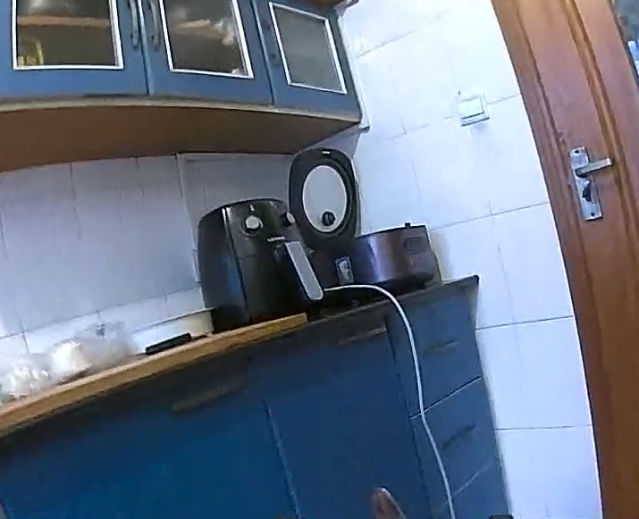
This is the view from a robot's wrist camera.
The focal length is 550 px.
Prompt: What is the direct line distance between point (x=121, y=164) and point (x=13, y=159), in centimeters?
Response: Close to 32 centimeters.

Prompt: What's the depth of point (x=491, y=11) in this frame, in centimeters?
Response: About 134 centimeters.

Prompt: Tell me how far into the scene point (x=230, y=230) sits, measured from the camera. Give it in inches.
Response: About 47 inches.

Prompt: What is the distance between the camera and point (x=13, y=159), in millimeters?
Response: The camera is 1088 millimeters from point (x=13, y=159).

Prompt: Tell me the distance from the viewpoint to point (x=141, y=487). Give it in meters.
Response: Its depth is about 0.69 meters.

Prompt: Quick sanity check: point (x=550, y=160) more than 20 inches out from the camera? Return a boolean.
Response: True

